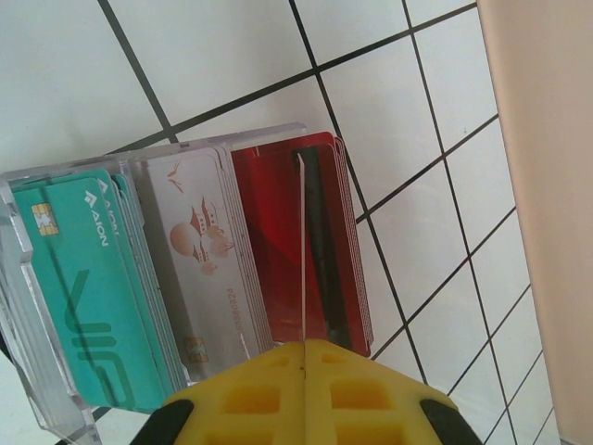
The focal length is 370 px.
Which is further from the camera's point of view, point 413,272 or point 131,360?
point 413,272

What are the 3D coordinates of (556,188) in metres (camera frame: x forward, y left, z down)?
(0.374, -0.269, -0.039)

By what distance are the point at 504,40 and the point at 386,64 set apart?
0.520 feet

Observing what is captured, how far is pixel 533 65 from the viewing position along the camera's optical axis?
0.333 meters

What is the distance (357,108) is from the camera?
0.242m

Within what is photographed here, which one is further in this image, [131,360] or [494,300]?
[494,300]

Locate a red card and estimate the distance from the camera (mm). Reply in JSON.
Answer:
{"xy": [270, 223], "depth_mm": 153}

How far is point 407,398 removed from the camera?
63 millimetres

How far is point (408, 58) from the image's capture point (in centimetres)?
26.8

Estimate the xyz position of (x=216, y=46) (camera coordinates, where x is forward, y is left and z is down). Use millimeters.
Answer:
(184, 40, -91)

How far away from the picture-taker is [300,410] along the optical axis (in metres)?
0.060

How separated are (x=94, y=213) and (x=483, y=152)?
0.329 m

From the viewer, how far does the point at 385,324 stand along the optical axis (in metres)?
0.274

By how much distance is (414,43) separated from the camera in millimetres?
271

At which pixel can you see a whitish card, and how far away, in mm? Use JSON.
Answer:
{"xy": [199, 269], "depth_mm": 135}

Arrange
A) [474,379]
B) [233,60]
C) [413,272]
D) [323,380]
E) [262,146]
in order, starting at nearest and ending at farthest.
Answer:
1. [323,380]
2. [262,146]
3. [233,60]
4. [413,272]
5. [474,379]

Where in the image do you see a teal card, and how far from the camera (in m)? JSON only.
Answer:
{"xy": [84, 297], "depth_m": 0.126}

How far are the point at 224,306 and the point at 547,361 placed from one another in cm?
49.5

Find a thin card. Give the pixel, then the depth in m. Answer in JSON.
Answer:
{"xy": [303, 241], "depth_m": 0.147}

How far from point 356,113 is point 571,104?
0.758 feet

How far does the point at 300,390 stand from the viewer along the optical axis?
2.60 inches
